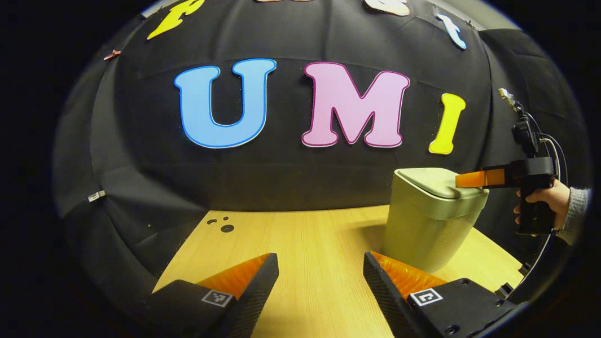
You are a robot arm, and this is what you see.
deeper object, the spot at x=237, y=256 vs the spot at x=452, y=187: the spot at x=237, y=256
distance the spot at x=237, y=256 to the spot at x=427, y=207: 52 cm
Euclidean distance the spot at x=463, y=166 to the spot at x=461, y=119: 27 cm
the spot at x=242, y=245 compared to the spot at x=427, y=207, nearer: the spot at x=427, y=207
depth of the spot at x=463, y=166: 60 cm
